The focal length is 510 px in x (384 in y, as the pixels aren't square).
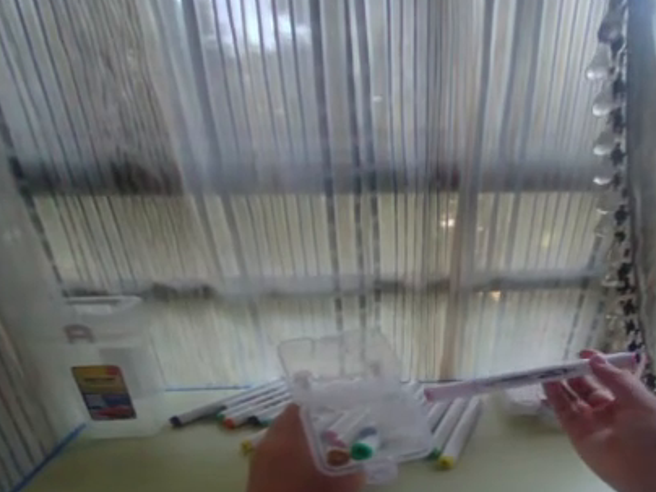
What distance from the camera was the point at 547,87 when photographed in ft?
1.642

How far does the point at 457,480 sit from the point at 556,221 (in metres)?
0.358

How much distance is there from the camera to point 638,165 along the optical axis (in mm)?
446

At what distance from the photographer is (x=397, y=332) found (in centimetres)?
57.0

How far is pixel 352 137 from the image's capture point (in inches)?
19.18

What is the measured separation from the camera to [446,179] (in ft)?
1.698

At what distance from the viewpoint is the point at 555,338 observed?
0.569 meters

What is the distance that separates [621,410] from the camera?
11.04 inches

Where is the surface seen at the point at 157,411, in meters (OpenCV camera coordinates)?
(-0.174, 0.220, 0.502)

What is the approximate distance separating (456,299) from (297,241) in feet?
0.610

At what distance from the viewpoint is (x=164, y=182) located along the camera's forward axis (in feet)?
1.701

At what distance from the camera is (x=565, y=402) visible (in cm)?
32.4

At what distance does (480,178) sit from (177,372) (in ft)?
1.407

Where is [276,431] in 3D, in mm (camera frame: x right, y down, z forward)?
(-38, 166, 326)

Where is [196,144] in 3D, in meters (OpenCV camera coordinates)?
(-0.100, -0.098, 0.476)
